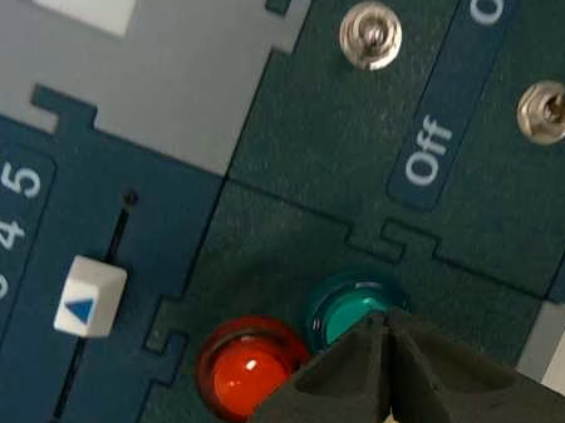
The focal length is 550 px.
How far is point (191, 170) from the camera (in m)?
0.148
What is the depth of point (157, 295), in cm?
15.3
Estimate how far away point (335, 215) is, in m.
0.154
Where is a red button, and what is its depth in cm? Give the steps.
Pixel: (252, 353)
Edges: (205, 400), (281, 324)
Span in the image = √((281 - 205)² + (400 - 324)²) = 107 px
True span ≈ 3.0 cm
Depth = focal length · true span / span in the image = 550 · 3.0 / 107 = 15.4 cm
